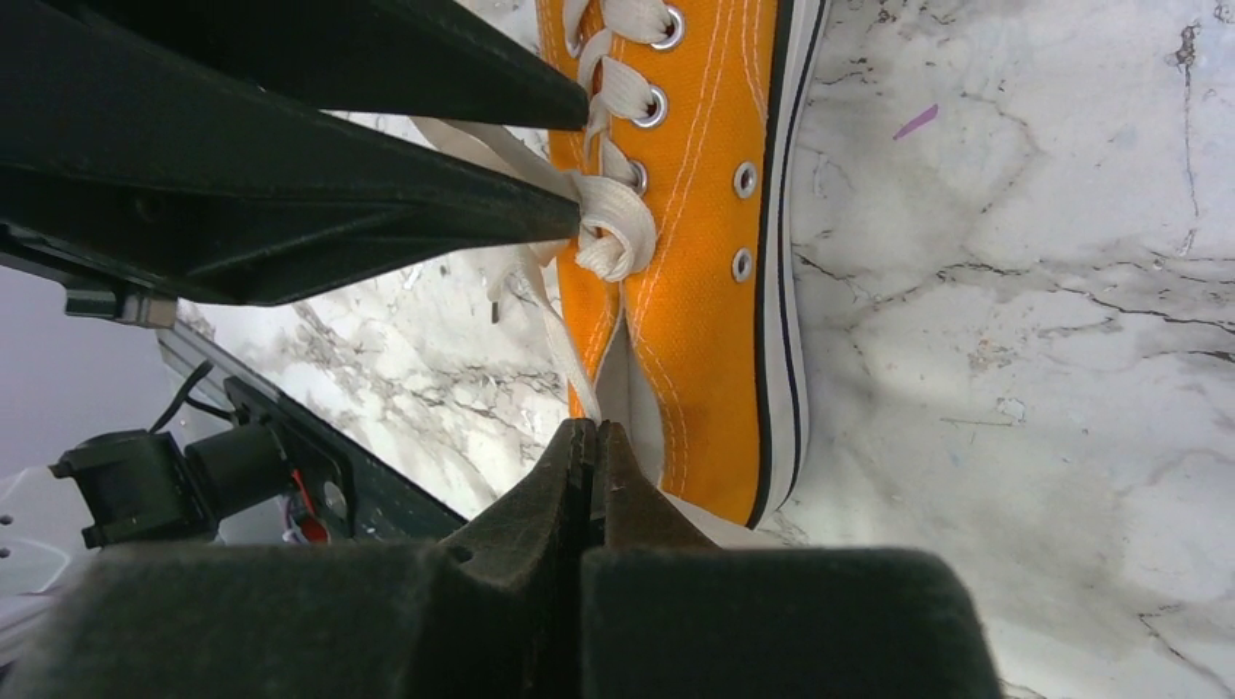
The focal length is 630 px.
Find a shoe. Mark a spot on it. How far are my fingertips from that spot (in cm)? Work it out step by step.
Where the fingertips would meet: pixel (598, 433), depth: about 14.9 cm
Shoe: pixel (692, 66), depth: about 13.8 cm
Ahead = object depth - fingertip depth = 13.8 - 14.9 = -1.1 cm
Right of the fingertips: about 2.1 cm
Down from the fingertips: about -8.2 cm
Total distance = sqrt(ahead^2 + right^2 + down^2) = sqrt((-1.1)^2 + 2.1^2 + (-8.2)^2) = 8.5 cm
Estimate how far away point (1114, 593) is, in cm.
15.9
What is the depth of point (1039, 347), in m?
0.154
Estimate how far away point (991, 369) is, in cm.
16.2
